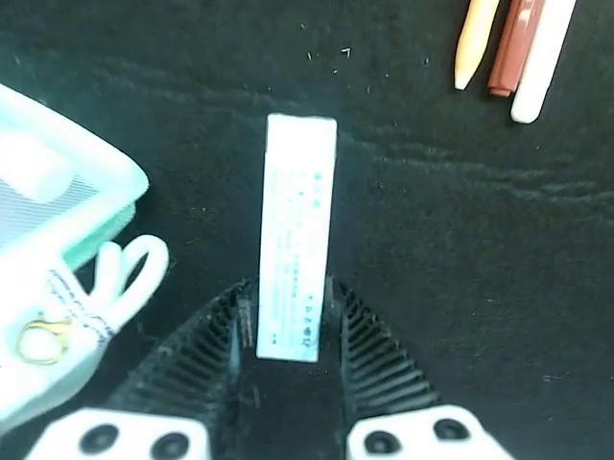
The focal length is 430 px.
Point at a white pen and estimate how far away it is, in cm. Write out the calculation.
Location: (554, 18)
Edges: (528, 55), (555, 64)
Apparent span = √((555 - 528)² + (64 - 55)²) = 28 px
True span ≈ 1.4 cm
Depth = focal length · true span / apparent span = 430 · 1.4 / 28 = 21.5 cm
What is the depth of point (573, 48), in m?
0.207
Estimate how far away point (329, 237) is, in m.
0.235
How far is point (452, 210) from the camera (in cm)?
23.1
